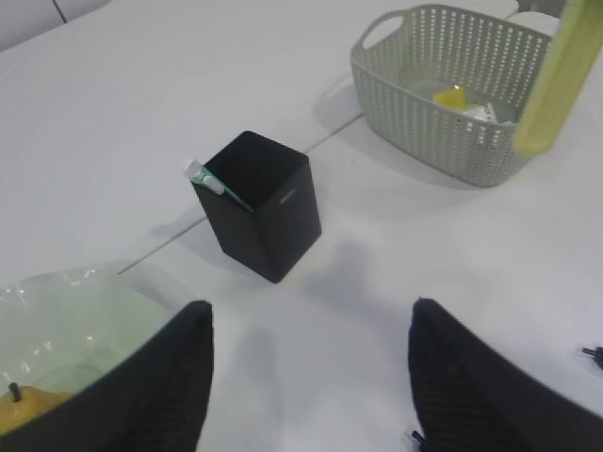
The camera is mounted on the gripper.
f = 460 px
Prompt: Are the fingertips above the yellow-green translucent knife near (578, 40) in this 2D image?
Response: no

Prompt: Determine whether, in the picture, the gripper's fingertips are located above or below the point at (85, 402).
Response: above

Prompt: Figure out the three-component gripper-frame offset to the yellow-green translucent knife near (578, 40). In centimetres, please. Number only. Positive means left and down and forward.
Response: -8.2, -7.1, 5.2

